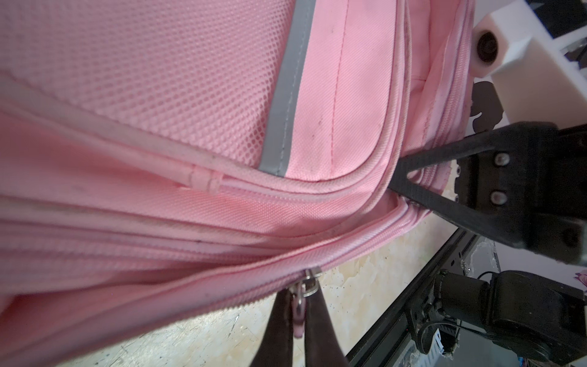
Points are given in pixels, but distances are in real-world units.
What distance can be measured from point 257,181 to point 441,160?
0.121m

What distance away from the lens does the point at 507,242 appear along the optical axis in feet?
0.381

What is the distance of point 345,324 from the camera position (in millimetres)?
247

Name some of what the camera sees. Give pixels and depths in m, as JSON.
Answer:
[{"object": "small metal slider", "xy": [306, 286], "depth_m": 0.085}]

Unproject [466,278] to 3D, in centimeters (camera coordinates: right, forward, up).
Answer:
(27.9, 33.2, -15.2)

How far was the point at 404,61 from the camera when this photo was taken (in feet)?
0.397

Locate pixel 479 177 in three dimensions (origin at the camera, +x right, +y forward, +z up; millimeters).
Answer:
(117, 130, 1)

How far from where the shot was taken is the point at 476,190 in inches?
5.24

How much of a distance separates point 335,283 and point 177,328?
0.164 meters

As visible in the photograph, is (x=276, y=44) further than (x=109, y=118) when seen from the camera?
Yes

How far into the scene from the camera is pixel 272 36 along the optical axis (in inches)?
3.05

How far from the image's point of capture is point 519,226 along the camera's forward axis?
0.372 ft

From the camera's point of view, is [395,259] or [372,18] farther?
[395,259]

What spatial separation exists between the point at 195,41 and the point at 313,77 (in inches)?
1.69

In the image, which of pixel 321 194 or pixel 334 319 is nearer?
pixel 321 194

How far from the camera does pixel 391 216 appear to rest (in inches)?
4.76

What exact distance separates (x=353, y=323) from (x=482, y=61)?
0.895 feet

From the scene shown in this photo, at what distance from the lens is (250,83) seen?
2.73 inches
